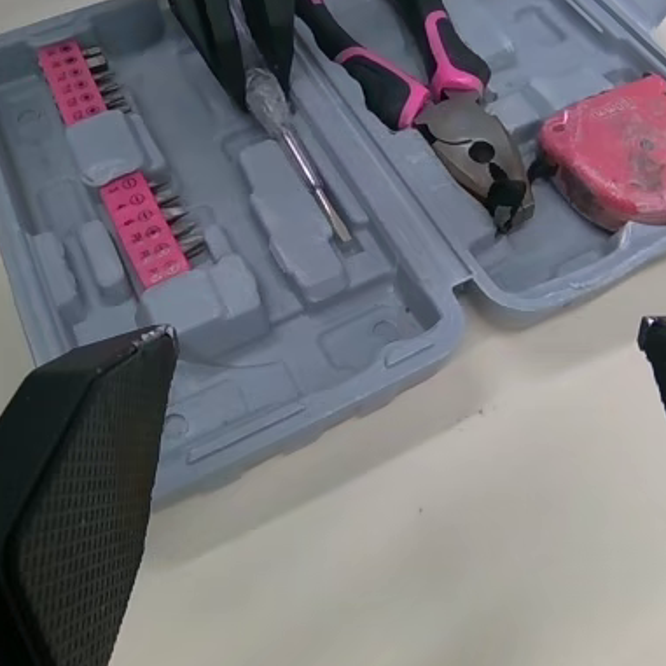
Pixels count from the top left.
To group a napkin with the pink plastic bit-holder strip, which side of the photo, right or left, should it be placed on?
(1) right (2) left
(2)
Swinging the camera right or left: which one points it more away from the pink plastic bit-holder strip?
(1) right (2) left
(1)
